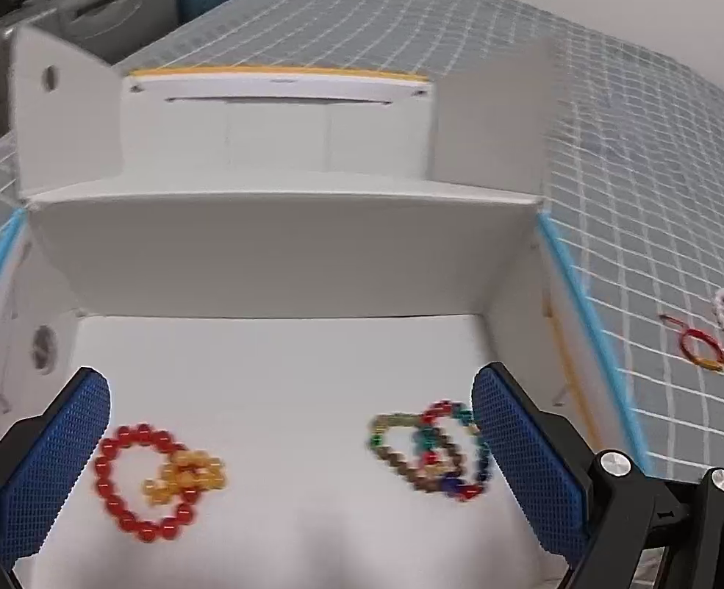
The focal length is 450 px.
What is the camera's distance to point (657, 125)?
2.481ft

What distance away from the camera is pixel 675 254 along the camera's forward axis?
0.49m

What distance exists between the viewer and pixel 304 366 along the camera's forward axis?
0.32m

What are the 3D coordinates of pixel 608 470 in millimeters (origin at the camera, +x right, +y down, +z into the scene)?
(47, 33, 71)

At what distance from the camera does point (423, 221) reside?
0.922ft

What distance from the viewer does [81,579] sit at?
0.643 ft

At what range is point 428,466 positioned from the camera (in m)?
0.28

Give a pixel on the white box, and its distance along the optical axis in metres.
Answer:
(278, 356), 0.322 metres

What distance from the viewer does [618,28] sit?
0.94 m

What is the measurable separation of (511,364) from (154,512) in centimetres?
26.2

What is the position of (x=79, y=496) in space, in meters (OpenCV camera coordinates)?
(-0.174, 0.137, 0.229)

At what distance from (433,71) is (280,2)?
0.41 meters

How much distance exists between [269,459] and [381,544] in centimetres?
9.1

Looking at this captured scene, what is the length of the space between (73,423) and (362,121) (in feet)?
1.45

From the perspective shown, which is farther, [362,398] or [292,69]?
[292,69]

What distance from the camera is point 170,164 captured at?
17.05 inches

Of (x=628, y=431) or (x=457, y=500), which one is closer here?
(x=628, y=431)
